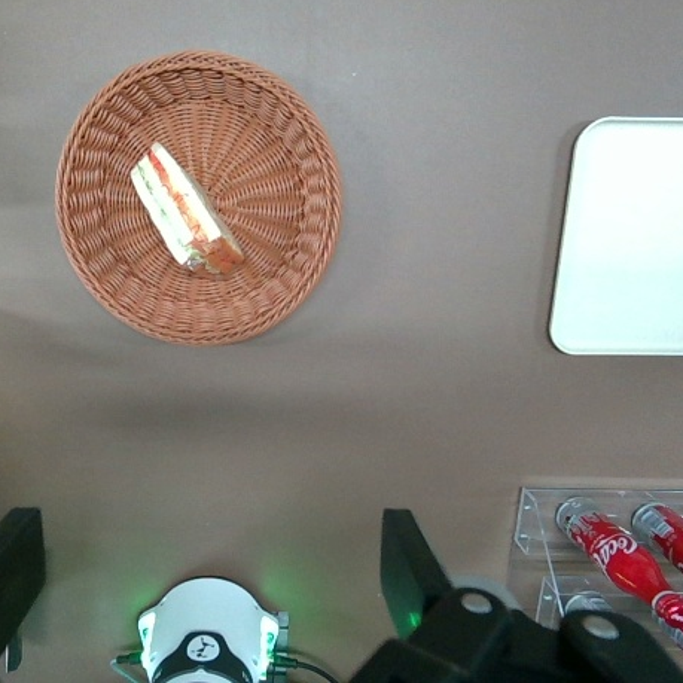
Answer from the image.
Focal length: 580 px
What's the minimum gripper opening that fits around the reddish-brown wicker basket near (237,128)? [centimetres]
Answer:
roughly 28.8 cm
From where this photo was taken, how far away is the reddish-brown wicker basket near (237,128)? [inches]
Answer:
roughly 23.9 in
